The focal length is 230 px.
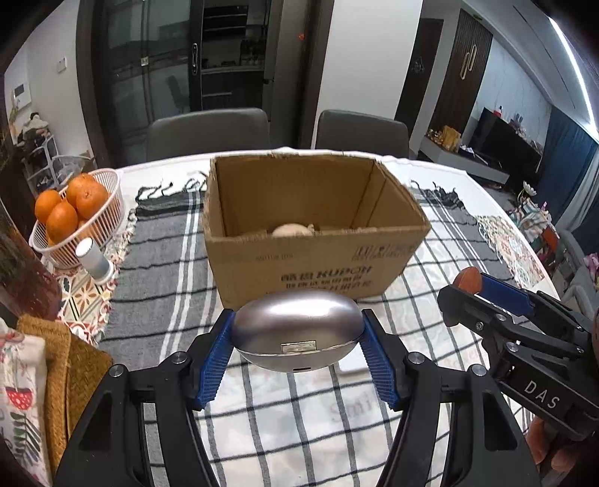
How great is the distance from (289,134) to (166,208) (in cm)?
143.2

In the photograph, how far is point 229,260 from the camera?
193 mm

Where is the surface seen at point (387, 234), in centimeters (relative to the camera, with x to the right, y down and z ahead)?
(8.7, -1.9, 20.9)

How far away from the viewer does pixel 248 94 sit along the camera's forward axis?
2.546m

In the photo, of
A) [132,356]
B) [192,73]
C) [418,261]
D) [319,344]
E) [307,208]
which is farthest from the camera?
[192,73]

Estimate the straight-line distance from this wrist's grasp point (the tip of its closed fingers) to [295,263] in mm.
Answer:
89

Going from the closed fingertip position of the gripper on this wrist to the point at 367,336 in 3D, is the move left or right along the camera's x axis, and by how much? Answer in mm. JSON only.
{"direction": "right", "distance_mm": 32}

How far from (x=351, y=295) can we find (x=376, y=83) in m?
1.485

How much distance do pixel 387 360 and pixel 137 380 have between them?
93 millimetres

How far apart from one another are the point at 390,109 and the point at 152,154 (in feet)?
4.905

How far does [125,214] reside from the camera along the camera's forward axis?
1.265ft

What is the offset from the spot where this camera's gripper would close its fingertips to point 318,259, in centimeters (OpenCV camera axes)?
(2.0, -3.1, 8.6)

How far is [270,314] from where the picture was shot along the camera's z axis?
0.091 meters

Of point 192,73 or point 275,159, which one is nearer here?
point 275,159

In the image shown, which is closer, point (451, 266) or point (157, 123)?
point (451, 266)

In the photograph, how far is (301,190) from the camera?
32.6 centimetres

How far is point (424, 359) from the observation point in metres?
0.070

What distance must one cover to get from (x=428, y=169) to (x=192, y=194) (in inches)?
29.65

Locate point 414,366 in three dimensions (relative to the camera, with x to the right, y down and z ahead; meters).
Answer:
(0.042, 0.040, 0.067)

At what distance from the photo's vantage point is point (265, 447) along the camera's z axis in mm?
187

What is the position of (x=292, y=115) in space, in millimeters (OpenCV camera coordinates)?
(-34, -1005, 1443)

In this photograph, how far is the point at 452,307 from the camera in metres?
0.112

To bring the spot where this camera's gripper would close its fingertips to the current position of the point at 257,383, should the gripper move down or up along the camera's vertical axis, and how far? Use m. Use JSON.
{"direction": "down", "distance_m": 0.116}

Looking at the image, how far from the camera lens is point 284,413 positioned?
217 mm

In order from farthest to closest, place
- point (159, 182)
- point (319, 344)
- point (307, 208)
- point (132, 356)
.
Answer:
point (159, 182) → point (307, 208) → point (132, 356) → point (319, 344)

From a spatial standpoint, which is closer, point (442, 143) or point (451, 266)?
point (451, 266)

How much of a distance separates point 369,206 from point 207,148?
48.6 cm
